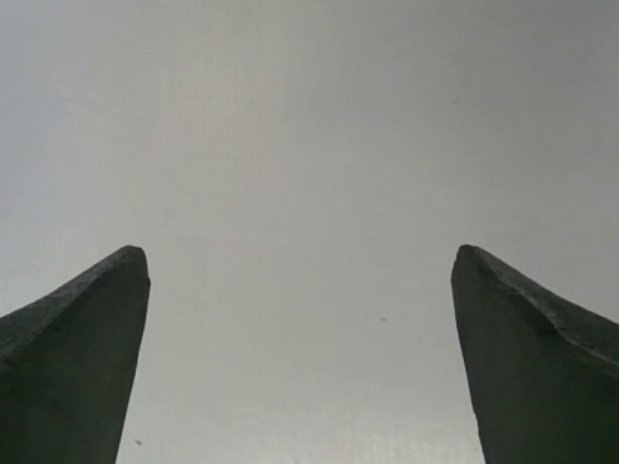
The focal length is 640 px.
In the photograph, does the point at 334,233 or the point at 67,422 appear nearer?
the point at 67,422

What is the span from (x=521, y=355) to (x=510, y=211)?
0.499 feet

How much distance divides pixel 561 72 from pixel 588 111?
0.70 inches

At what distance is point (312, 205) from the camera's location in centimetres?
28.8

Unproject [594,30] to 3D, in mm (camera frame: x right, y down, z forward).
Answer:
(106, -75, 233)

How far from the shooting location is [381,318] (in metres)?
0.274

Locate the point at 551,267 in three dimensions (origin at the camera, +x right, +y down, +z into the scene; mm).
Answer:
(91, 13, 243)

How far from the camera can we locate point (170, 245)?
32.6cm

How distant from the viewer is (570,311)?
105 millimetres

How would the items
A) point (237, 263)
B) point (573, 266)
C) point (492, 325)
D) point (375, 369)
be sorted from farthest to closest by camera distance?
point (237, 263), point (375, 369), point (573, 266), point (492, 325)

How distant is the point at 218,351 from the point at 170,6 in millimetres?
176

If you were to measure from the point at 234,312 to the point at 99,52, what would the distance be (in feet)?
0.536

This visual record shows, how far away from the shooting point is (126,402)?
134mm

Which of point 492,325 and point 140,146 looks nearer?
point 492,325

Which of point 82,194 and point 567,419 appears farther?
point 82,194

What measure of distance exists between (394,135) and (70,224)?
195mm

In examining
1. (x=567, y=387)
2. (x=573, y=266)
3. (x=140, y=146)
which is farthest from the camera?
(x=140, y=146)

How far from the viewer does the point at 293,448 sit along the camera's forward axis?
29.6 cm

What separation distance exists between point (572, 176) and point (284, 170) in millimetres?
124

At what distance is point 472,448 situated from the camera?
0.258 metres

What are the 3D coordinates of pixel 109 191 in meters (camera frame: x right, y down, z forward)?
(-0.108, -0.022, 0.345)

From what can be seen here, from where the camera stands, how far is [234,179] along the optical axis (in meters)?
0.307

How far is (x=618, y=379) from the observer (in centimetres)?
7.8
